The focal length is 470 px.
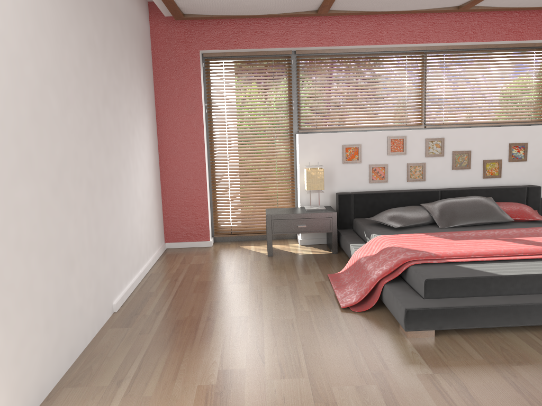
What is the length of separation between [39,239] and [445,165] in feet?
13.6

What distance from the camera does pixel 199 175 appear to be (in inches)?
200

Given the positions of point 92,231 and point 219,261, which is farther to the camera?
point 219,261

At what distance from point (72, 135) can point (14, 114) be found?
64 cm

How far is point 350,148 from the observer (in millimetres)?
4998

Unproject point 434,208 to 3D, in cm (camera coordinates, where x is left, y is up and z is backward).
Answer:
(-155, -5, -445)

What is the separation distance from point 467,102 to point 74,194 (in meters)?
4.39

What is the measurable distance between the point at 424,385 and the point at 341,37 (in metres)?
3.75

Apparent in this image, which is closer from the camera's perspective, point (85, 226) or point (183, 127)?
point (85, 226)

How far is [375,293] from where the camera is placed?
3.21 meters

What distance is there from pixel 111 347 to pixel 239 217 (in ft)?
9.02

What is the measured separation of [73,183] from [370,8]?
3.24 metres

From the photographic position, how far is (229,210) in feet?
17.6

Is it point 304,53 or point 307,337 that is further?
point 304,53

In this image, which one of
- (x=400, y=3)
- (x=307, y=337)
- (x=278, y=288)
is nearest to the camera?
(x=307, y=337)

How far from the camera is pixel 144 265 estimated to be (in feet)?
13.9

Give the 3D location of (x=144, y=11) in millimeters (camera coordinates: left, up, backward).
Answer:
(1251, 1902, -4653)

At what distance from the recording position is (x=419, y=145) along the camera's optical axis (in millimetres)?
5016

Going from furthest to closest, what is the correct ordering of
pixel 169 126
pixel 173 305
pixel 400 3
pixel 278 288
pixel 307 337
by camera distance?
1. pixel 169 126
2. pixel 400 3
3. pixel 278 288
4. pixel 173 305
5. pixel 307 337

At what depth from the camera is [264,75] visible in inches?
204

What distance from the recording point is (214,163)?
5248 millimetres

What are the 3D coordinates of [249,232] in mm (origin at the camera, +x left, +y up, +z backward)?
(246, -337, -5379)

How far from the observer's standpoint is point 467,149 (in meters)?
5.04
